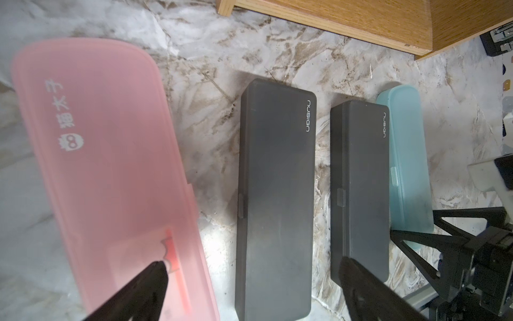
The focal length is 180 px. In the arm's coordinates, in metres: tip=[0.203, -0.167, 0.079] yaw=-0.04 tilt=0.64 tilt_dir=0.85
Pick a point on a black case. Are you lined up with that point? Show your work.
Black case: pixel (275, 199)
Where the gripper would land if it went straight down: (219, 229)
Error right in the image ≈ 0.040 m
Error up in the image ≈ 0.026 m
Image right, in the arm's axes = (cos(yaw), sin(yaw)) = (cos(-0.04), sin(-0.04)) = (0.999, -0.040)
Image up, in the arm's axes = (-sin(yaw), cos(yaw)) = (0.040, 0.999)
Move = error right × image right + error up × image up = 0.040 × (0.999, -0.040) + 0.026 × (0.040, 0.999) = (0.041, 0.024) m
Target = tip + move = (0.203, -0.167) + (0.041, 0.024) = (0.244, -0.143) m
Distance to move = √(0.041² + 0.024²) = 0.048 m
Lined up (within 0.02 m)? 0.048 ≥ 0.02, so no
